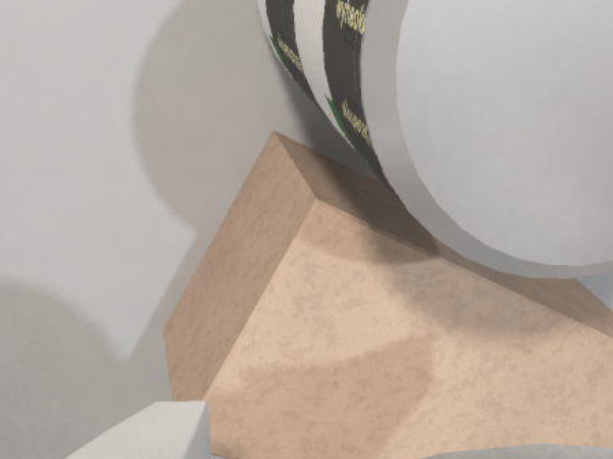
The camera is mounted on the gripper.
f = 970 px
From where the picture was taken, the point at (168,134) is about 0.25 m away.
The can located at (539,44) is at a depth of 0.14 m.
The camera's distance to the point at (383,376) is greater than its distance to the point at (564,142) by 0.07 m.
